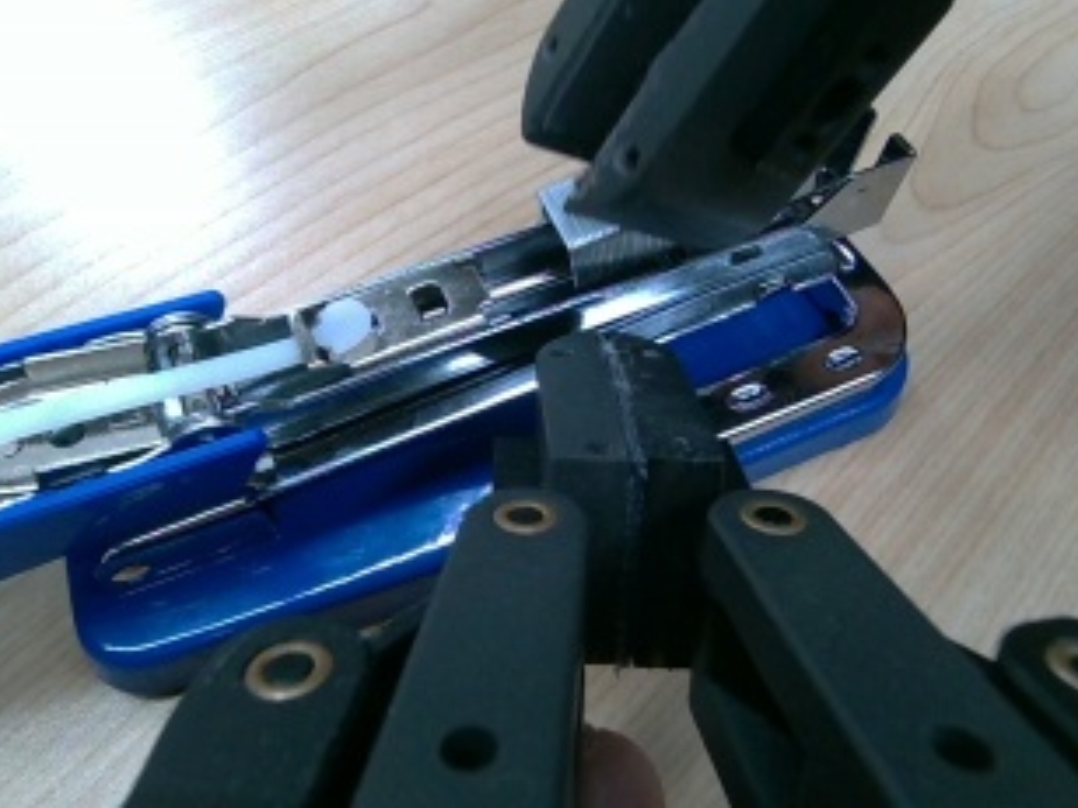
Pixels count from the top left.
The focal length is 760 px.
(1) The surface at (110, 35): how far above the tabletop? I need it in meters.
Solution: Its height is 0.000 meters.
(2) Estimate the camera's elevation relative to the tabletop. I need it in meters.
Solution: The camera is at 0.109 meters.
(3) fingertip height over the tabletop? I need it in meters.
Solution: The tips are 0.015 meters up.
